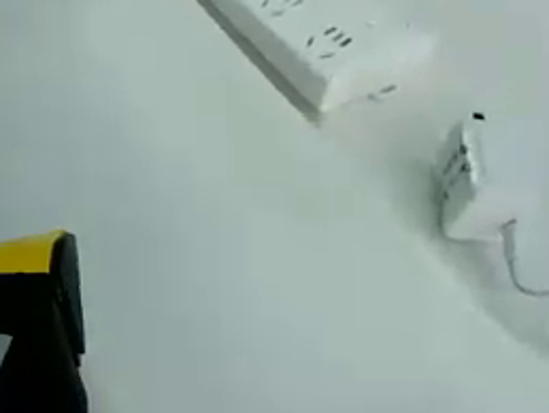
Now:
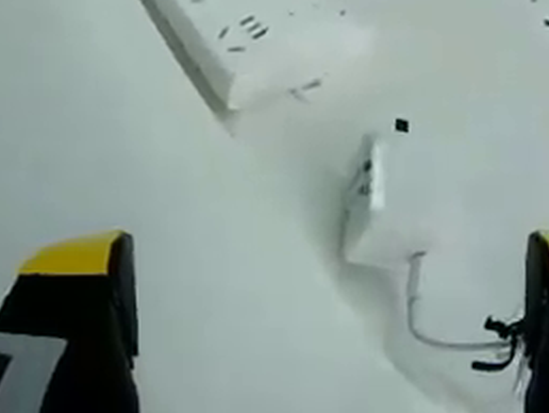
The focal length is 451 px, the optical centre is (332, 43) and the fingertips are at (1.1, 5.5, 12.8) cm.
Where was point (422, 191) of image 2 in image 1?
[517, 166]
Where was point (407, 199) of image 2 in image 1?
[503, 173]
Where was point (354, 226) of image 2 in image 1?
[454, 204]
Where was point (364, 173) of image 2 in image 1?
[461, 156]
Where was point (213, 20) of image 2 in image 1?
[298, 31]
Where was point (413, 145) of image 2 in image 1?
[499, 131]
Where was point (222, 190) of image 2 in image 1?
[325, 183]
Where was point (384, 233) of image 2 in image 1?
[483, 206]
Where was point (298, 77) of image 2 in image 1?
[377, 83]
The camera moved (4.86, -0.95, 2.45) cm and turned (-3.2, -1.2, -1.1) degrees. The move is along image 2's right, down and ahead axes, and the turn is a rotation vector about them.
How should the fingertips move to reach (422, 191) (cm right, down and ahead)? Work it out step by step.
Same point in image 1: (517, 166)
Lens distortion: too large to triangulate
Depth ~ 16.0 cm
Right of the camera ~ 3.4 cm
Down from the camera ~ 5.5 cm
Offset = (right, down, depth) - fingertips = (3.4, 5.5, 16.0) - (1.1, 5.5, 12.8) = (2.3, 0.0, 3.2) cm
Between the fingers? no
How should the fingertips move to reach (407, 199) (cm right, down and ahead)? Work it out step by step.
Same point in image 1: (503, 173)
Lens distortion: too large to triangulate
Depth ~ 15.5 cm
Right of the camera ~ 2.7 cm
Down from the camera ~ 5.6 cm
Offset = (right, down, depth) - fingertips = (2.7, 5.6, 15.5) - (1.1, 5.5, 12.8) = (1.6, 0.1, 2.7) cm
Between the fingers? no
